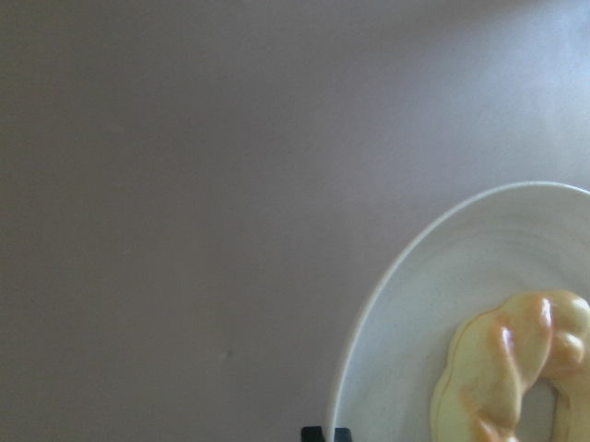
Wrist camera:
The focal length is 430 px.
The distance from the donut near (516, 369) to pixel (254, 305) is eleven centimetres.
Between pixel (175, 63) and pixel (262, 399), the distance is sixteen centimetres.
The range from the camera to the donut near (516, 369) is seventeen centimetres.
The real-world distance between pixel (551, 415) and pixel (390, 257) is approximately ten centimetres.
The range from the camera to pixel (390, 257) is twenty-four centimetres.
The camera is separated from pixel (254, 305) by twenty-one centimetres.
